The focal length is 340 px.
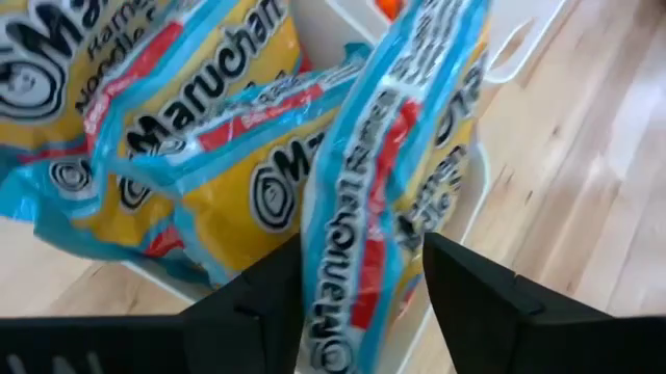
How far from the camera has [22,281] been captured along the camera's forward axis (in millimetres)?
160

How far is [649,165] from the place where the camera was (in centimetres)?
37.1

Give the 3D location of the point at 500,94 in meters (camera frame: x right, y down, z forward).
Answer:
(0.147, -0.086, 0.300)

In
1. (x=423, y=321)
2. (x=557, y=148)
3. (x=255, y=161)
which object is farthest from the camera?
(x=557, y=148)

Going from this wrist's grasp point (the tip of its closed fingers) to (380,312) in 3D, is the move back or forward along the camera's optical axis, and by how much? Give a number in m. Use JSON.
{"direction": "back", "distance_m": 0.024}

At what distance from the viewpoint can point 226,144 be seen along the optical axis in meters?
0.10

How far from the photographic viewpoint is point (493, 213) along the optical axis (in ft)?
0.92

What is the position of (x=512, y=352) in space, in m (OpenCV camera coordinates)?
(0.033, 0.030, 0.062)

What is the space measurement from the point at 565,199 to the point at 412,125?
305mm

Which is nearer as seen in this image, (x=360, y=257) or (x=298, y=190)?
(x=360, y=257)

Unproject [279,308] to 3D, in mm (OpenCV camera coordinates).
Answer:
(-12, 25, 70)

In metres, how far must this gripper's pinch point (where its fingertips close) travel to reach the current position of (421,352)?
0.17

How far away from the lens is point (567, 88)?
1.104 feet

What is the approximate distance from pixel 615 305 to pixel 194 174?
15.76 inches

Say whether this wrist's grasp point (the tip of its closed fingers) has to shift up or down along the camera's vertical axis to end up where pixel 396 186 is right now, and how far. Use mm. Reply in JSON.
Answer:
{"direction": "up", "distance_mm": 20}

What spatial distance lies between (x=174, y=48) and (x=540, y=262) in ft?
1.03

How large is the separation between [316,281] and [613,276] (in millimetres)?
374

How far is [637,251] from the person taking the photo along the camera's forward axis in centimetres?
34.4

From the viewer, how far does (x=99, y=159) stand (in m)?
0.11

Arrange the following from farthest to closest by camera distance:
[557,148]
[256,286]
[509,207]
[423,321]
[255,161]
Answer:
[557,148], [509,207], [423,321], [255,161], [256,286]

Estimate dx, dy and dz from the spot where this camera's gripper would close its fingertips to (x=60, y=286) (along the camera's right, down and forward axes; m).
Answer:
(-0.147, 0.029, 0.056)

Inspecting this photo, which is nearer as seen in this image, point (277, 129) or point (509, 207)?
point (277, 129)

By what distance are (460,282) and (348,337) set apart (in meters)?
0.03

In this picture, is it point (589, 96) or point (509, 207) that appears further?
point (589, 96)

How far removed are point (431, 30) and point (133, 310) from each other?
0.19m

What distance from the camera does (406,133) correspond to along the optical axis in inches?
3.27

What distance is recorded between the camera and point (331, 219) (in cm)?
8.2
